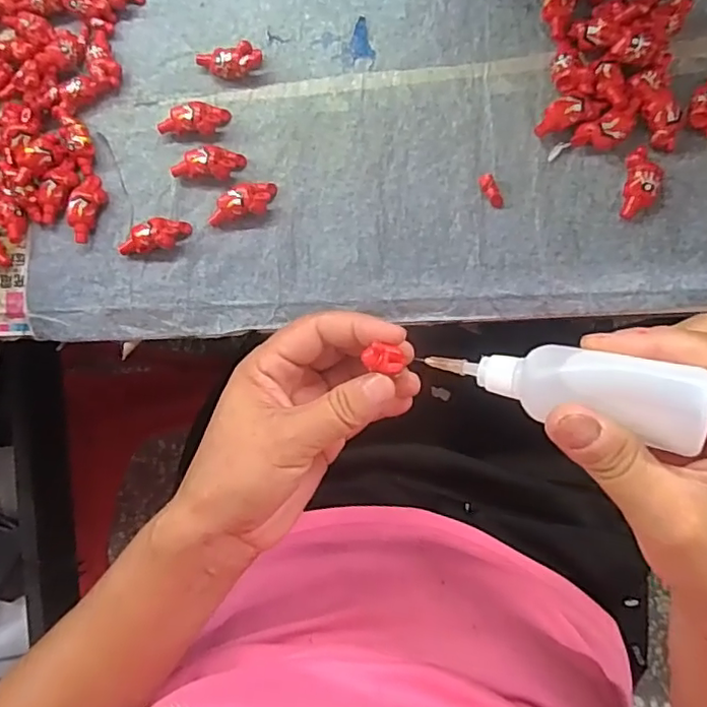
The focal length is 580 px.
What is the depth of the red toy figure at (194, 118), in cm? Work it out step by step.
Endpoints: (158, 123), (229, 122)
Physical size: about 4.3 cm
Size in the image = sqrt((229 - 158)^2 + (123 - 122)^2) = 71 px
Depth = focal length * physical size / size in the image = 580 * 4.3 / 71 = 35.1 cm
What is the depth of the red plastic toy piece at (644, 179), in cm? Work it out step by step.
Endpoints: (640, 146), (631, 220)
Physical size: about 4.0 cm
Size in the image = sqrt((640 - 631)^2 + (220 - 146)^2) = 75 px
Depth = focal length * physical size / size in the image = 580 * 4.0 / 75 = 30.9 cm
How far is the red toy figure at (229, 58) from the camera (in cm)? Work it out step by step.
Endpoints: (202, 69), (262, 50)
Physical size: about 3.8 cm
Size in the image = sqrt((262 - 202)^2 + (69 - 50)^2) = 63 px
Depth = focal length * physical size / size in the image = 580 * 3.8 / 63 = 35.0 cm
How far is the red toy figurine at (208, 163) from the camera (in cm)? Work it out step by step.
Endpoints: (172, 166), (244, 168)
Physical size: about 4.3 cm
Size in the image = sqrt((244 - 172)^2 + (168 - 166)^2) = 72 px
Depth = focal length * physical size / size in the image = 580 * 4.3 / 72 = 34.6 cm
